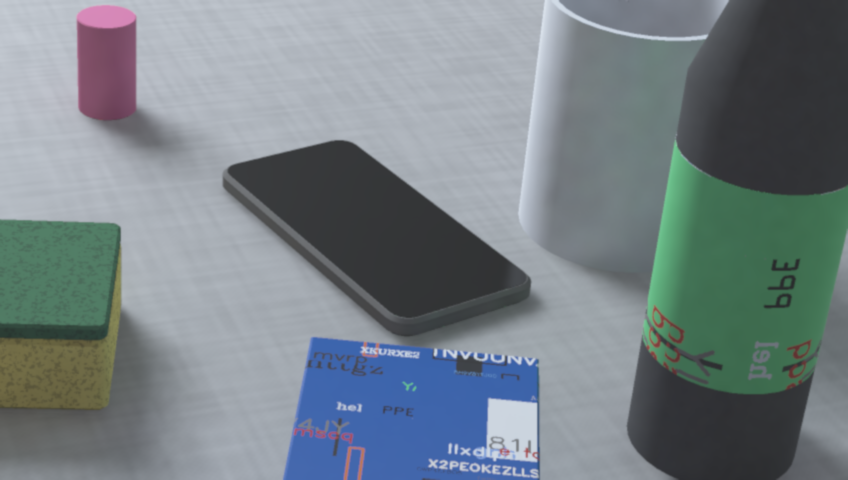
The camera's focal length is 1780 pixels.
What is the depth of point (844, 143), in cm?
54.7
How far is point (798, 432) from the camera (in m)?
0.615
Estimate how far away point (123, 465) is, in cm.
59.2
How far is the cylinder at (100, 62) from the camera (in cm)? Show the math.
Physical size ≈ 2.6 cm
Endpoints: (77, 62), (136, 62)
Apparent size = 136 - 77 = 59 px
Distance from the camera = focal length × physical size / apparent size = 1780 × 2.6 / 59 = 78.4 cm
